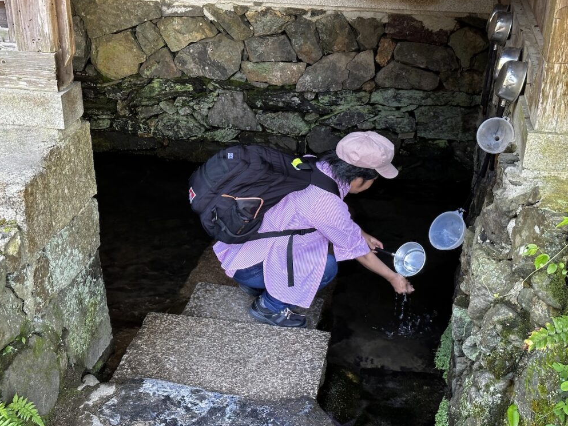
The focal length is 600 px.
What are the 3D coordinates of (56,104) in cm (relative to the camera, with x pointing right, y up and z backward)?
(-102, 48, -271)

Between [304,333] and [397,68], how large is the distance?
3.22 m

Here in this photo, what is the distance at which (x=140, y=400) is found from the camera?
9.11 ft

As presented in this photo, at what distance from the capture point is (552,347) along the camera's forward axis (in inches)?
83.5

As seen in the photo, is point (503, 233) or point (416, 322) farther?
point (416, 322)

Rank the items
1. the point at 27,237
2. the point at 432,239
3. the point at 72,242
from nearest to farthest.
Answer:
the point at 27,237
the point at 72,242
the point at 432,239

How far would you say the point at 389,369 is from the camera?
146 inches

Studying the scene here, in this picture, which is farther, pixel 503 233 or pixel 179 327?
pixel 179 327

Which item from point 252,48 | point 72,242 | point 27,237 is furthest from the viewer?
point 252,48

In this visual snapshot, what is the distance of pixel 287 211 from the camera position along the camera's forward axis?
3250mm

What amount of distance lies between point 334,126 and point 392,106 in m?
0.58

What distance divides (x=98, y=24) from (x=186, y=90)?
1.02m

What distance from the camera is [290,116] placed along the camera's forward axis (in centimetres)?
601

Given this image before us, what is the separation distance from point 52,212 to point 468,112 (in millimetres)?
4301

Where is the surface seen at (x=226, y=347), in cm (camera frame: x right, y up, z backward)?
(-31, -72, -322)

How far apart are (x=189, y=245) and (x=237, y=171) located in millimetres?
2028

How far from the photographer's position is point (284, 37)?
18.3ft

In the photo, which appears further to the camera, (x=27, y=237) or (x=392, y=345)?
(x=392, y=345)

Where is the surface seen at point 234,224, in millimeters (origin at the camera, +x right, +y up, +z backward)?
(-255, -59, -3136)

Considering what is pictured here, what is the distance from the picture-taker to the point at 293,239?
330 cm

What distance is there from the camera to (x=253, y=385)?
297cm

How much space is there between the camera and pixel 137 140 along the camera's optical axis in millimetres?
6369

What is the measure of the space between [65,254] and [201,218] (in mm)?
699
